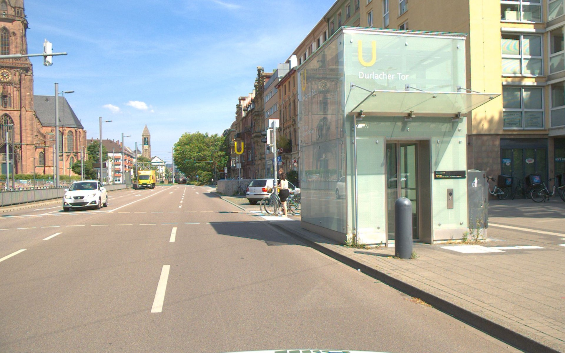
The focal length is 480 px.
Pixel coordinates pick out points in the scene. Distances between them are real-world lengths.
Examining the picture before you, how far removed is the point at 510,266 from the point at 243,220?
10.5 meters

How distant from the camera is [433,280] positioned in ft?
20.9

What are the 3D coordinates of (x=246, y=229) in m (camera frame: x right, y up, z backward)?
(-1.15, -1.52, -13.56)

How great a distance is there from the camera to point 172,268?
789cm

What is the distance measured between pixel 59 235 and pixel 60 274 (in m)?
5.42

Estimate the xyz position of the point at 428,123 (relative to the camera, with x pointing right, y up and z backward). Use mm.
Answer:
(2984, 1016, -10033)

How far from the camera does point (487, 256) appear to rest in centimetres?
854

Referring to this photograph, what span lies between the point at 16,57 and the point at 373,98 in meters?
14.1

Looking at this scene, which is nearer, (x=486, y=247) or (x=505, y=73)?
(x=486, y=247)

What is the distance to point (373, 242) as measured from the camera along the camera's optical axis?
9667mm

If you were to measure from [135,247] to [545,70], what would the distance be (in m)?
23.8

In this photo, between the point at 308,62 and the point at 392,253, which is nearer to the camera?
the point at 392,253

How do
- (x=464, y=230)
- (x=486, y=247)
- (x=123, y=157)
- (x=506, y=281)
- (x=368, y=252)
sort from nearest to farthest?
(x=506, y=281), (x=368, y=252), (x=486, y=247), (x=464, y=230), (x=123, y=157)

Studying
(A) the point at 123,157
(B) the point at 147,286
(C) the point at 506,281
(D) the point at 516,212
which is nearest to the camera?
(C) the point at 506,281

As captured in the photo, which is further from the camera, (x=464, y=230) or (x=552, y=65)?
(x=552, y=65)

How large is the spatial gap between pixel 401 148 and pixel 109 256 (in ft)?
22.5

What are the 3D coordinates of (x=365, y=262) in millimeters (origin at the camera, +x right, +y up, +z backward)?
(1287, -1384, -7765)

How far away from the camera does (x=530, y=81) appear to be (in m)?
25.2

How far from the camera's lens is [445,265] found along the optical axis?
7.39m

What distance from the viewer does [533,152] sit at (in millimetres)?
25382

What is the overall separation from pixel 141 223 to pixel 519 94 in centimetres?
2051

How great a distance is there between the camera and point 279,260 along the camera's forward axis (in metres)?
8.58

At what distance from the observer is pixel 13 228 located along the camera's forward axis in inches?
591
